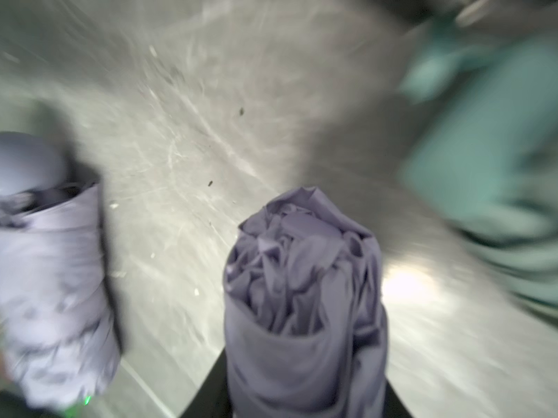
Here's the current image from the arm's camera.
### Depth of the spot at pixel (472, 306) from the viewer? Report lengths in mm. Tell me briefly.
The spot at pixel (472, 306) has a depth from the camera of 112 mm.

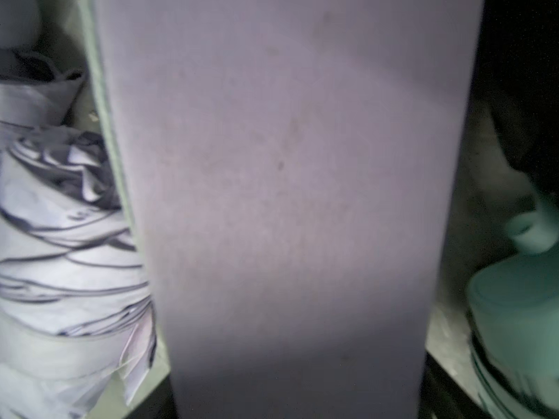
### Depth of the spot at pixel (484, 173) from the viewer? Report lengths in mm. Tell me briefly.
The spot at pixel (484, 173) has a depth from the camera of 84 mm.

